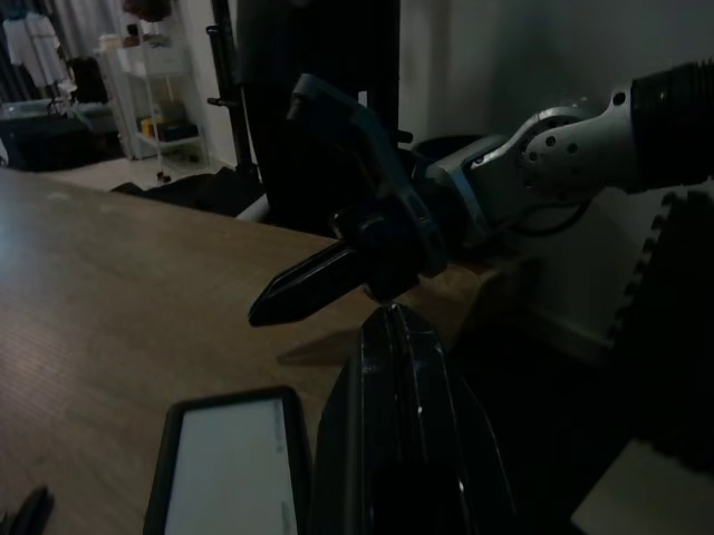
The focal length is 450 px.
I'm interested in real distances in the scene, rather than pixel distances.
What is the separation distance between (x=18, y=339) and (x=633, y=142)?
0.405 metres

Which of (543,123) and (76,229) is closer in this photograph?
(543,123)

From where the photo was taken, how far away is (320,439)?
75 millimetres

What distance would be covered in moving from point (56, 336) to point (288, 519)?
0.226 metres

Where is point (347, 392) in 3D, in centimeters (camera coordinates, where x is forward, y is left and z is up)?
(7.7, 0.2, -2.2)

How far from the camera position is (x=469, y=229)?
291 mm

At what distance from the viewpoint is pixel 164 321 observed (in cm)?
31.3

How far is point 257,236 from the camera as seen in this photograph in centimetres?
43.9

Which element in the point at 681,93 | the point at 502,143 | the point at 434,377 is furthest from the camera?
the point at 502,143

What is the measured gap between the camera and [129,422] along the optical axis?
0.231 meters

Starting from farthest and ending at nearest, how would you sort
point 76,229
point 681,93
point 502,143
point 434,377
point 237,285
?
point 76,229, point 237,285, point 502,143, point 681,93, point 434,377

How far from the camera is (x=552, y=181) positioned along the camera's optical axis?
0.273m

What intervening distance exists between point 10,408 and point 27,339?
70 millimetres

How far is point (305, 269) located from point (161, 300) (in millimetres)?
145

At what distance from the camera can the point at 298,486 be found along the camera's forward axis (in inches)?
7.49

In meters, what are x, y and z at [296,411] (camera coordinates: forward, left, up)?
(0.230, 0.033, -0.075)

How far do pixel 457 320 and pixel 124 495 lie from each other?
0.712 feet

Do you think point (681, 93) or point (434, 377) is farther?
point (681, 93)

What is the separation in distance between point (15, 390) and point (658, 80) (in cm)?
40.4

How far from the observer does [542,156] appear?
0.268 metres

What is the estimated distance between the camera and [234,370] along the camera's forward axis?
0.265 meters

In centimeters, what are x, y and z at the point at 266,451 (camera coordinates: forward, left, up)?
(20.8, 4.4, -8.7)

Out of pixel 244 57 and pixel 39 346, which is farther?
pixel 244 57
